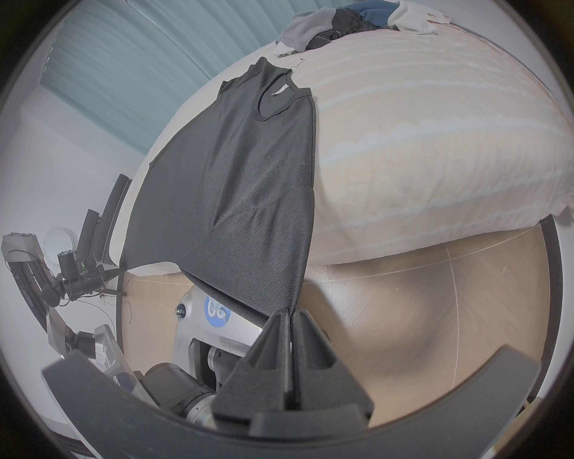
(1) Hey, which is nearer the camera, pixel (178, 340) or pixel (243, 240)?
Solution: Pixel (243, 240).
(2) Report the depth value at pixel (326, 303). In centimeters, please.
Solution: Approximately 45.4cm.
(3) Please report the distance between the lens and pixel (397, 304). In centimeters, please.
Solution: Approximately 35.9cm.
(4) Which of these is closer to the viewer: pixel (314, 295) or pixel (225, 209)?
Solution: Pixel (225, 209).
